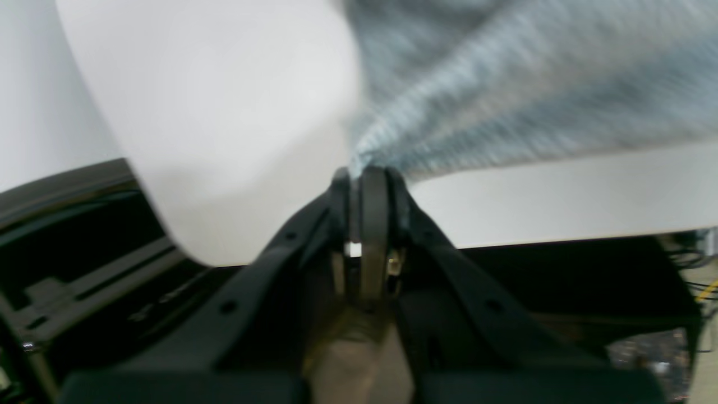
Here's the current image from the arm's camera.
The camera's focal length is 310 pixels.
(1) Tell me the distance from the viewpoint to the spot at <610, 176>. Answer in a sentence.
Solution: From the viewpoint of this photo, the spot at <610, 176> is 14.0 cm away.
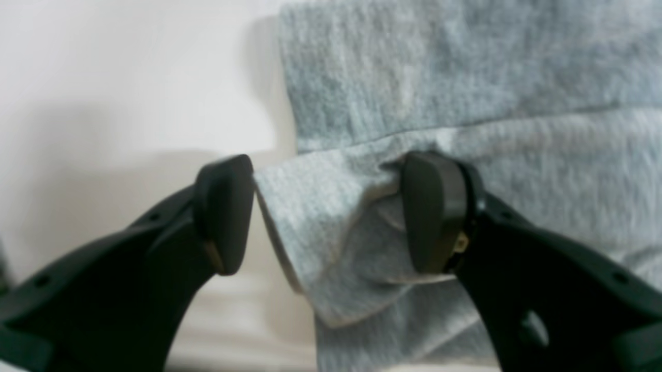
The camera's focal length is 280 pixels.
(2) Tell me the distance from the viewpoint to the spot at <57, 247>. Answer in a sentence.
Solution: From the viewpoint of this photo, the spot at <57, 247> is 20.7 cm away.
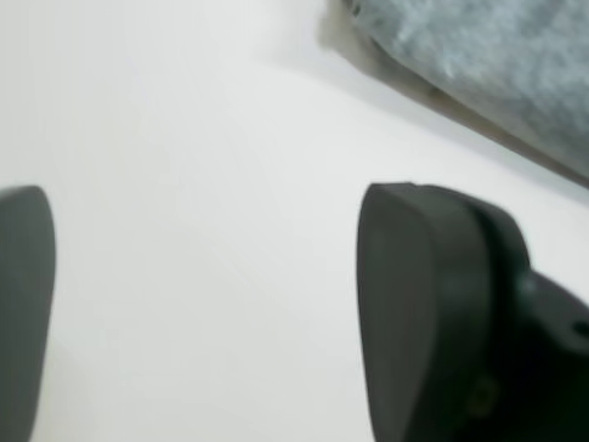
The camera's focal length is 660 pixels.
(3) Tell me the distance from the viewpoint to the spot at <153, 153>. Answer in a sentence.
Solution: From the viewpoint of this photo, the spot at <153, 153> is 29.3 cm away.
